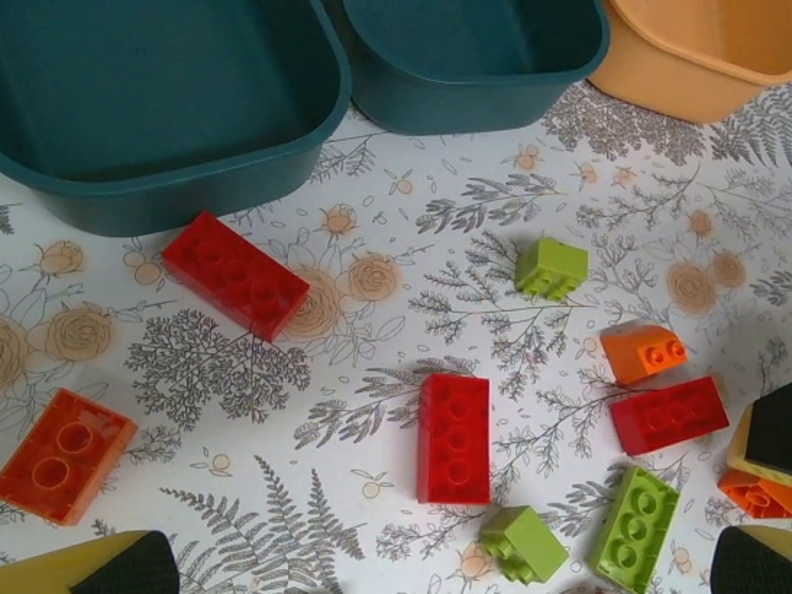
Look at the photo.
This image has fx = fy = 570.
Question: Which side should I shove the grey floral table cover at 734,232 from, left or right, so it slides out of the frame across the closer side edge? Answer in JSON.
Answer: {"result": "left"}

Question: In the camera image, which one lacks the other on its right side: the orange brick at 645,351 or the green lego at 516,536? Answer in JSON.
Answer: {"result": "the orange brick"}

Question: If the orange brick at 645,351 were slid straight toward the green lego at 516,536, would it move left or right across the image? Answer in JSON.
Answer: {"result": "left"}

